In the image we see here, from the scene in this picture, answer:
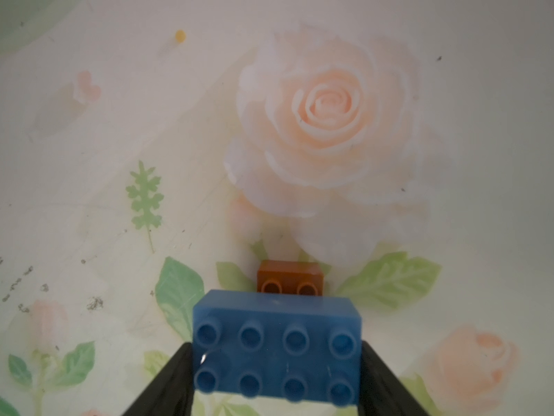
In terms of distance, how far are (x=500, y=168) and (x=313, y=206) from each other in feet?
0.32

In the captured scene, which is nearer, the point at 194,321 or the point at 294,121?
the point at 194,321

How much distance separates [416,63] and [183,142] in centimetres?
12.9

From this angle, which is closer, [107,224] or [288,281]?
[288,281]

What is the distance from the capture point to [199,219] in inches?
5.22

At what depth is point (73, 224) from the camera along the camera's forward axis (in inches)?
5.41

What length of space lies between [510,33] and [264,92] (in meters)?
0.12

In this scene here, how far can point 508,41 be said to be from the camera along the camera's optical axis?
120 millimetres

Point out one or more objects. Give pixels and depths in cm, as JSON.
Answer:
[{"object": "long light blue brick", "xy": [276, 345], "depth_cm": 8.2}, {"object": "orange brick", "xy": [291, 277], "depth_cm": 11.3}]

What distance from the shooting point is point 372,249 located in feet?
0.42

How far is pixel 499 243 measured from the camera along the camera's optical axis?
12.4cm

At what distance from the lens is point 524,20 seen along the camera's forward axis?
12.0 cm

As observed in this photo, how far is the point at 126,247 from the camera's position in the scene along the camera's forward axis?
136 mm

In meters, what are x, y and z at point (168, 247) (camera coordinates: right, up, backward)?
(-0.063, -0.022, -0.134)

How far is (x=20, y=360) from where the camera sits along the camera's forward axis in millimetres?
143

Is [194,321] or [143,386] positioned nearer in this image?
[194,321]

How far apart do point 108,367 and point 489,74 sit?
0.26 metres

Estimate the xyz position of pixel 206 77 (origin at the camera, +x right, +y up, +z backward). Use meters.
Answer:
(-0.039, 0.066, -0.130)
